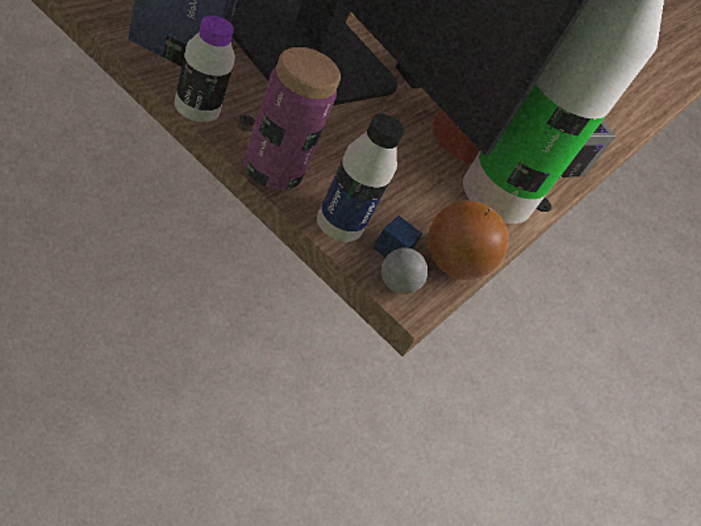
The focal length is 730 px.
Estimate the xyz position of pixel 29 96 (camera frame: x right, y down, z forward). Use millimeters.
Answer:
(-722, -375, 1665)

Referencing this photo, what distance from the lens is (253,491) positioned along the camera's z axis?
1.258 metres

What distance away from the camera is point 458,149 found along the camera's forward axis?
0.851 metres

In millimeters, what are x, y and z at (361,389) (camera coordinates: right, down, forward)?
(21, 253, 1465)

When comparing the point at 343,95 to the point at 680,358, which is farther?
the point at 680,358

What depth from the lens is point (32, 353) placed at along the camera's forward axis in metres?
1.281

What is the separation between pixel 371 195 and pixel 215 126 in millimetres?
195

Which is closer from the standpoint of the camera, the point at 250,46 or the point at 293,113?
the point at 293,113

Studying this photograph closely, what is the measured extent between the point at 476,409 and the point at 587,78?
3.235 feet

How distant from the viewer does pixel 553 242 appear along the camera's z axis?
1989 mm

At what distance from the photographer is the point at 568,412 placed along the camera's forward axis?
161.6 cm

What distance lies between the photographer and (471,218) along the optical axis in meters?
0.681

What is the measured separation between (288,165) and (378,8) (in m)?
0.217

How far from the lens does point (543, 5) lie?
2.047 feet

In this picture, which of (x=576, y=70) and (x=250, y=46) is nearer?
(x=576, y=70)

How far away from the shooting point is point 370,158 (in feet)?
2.084

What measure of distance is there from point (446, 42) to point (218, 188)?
1.047 metres

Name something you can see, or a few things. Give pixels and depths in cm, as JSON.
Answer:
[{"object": "bottle", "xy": [205, 70], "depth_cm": 69.7}, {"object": "jar", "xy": [291, 117], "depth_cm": 64.5}, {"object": "block", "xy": [396, 237], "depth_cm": 69.0}]
